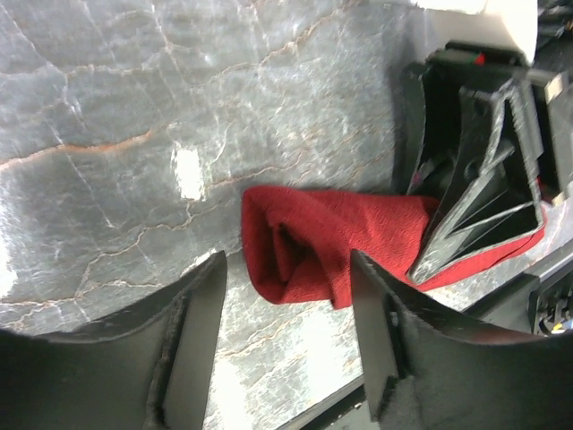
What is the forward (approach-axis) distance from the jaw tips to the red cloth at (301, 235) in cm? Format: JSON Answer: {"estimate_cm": 2.0}
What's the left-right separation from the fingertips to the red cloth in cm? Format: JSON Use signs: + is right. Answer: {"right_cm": 0.6}
